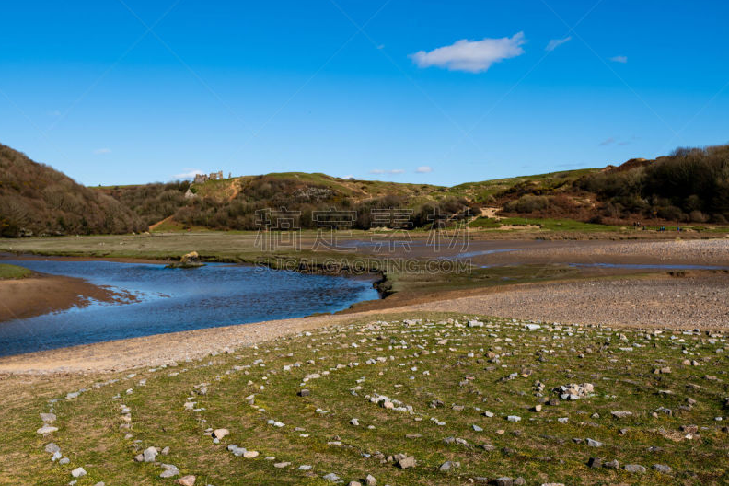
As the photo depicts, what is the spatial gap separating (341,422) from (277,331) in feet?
36.8

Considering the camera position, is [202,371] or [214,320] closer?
[202,371]

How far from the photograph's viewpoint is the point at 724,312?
17.5 metres

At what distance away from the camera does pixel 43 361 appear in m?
15.4

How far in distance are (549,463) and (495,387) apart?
3340 millimetres

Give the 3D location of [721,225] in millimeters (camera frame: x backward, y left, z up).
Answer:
(-64312, -48849, 2440)

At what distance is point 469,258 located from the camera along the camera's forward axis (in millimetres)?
47793

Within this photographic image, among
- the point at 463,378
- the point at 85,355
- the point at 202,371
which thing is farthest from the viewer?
the point at 85,355

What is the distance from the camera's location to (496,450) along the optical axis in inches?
237

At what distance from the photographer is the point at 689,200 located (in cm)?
7206

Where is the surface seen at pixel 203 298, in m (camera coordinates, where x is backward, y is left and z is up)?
(-30.93, 10.62, -3.69)

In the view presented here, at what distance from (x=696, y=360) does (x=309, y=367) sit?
8.70m

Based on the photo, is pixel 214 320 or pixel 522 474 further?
pixel 214 320

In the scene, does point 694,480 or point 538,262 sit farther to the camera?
point 538,262

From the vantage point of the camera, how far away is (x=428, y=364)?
11.1 metres

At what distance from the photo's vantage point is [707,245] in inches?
1787

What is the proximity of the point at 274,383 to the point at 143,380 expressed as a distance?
324 cm

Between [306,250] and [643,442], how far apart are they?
57.2m

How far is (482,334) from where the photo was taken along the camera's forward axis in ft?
48.0

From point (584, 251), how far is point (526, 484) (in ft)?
159

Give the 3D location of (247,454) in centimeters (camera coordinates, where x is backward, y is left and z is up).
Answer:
(-618, 155, -279)

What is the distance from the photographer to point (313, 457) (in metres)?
6.08

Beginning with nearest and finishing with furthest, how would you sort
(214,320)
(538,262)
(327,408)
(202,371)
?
(327,408)
(202,371)
(214,320)
(538,262)
